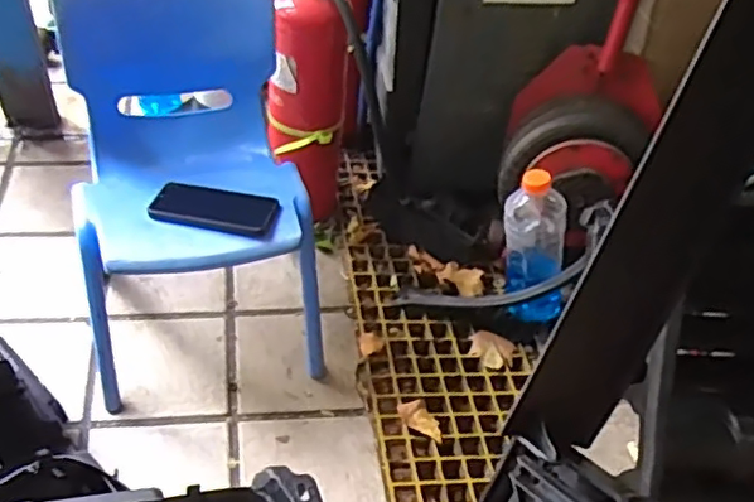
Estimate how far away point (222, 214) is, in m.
0.964
